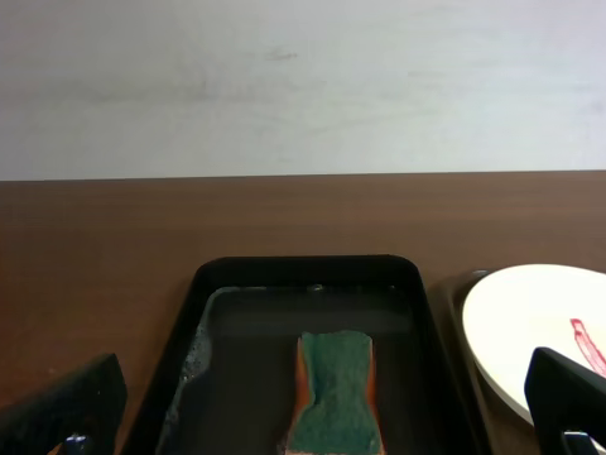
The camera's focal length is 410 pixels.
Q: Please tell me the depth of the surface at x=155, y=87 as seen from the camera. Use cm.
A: 58.0
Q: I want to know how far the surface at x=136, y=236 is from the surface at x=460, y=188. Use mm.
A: 432
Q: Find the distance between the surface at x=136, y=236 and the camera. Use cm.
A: 49.2
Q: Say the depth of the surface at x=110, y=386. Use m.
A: 0.093
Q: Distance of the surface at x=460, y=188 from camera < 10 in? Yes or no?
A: no
